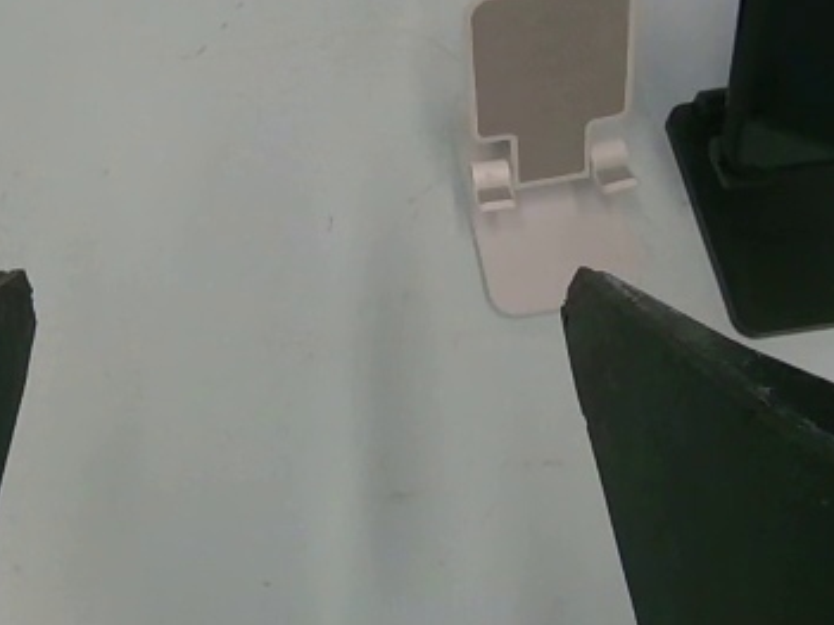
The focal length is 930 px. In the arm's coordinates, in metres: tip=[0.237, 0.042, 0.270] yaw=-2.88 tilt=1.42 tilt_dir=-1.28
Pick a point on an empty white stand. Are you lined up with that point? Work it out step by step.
Empty white stand: at (554, 120)
Spot straight below the gripper: (403, 548)
Gap right in the image: about 0.074 m
Gap up in the image: about 0.151 m
Image right, in the arm's axes = (cos(yaw), sin(yaw)) = (cos(-2.88), sin(-2.88)) = (-0.966, -0.259)
Image up, in the arm's axes = (-sin(yaw), cos(yaw)) = (0.259, -0.966)
Move = gap right * image right + gap up * image up = 0.074 * (-0.966, -0.259) + 0.151 * (0.259, -0.966) = (-0.032, -0.165) m
Goal = tip + move = (0.237, 0.042) + (-0.032, -0.165) = (0.205, -0.123) m
Distance to move = sqrt((-0.032)^2 + (-0.165)^2) = 0.168 m
Lined up (within 0.02 m)? 0.168 >= 0.02, so no
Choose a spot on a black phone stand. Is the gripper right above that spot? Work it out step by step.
Black phone stand: at (792, 255)
Spot straight below the gripper: (403, 548)
Gap right in the image: about 0.174 m
Gap up in the image: about 0.113 m
Image right, in the arm's axes = (cos(yaw), sin(yaw)) = (cos(-2.88), sin(-2.88)) = (-0.966, -0.259)
Image up, in the arm's axes = (-sin(yaw), cos(yaw)) = (0.259, -0.966)
Move = gap right * image right + gap up * image up = 0.174 * (-0.966, -0.259) + 0.113 * (0.259, -0.966) = (-0.139, -0.154) m
Goal = tip + move = (0.237, 0.042) + (-0.139, -0.154) = (0.098, -0.112) m
Distance to move = sqrt((-0.139)^2 + (-0.154)^2) = 0.207 m
Lined up (within 0.02 m)? 0.207 >= 0.02, so no
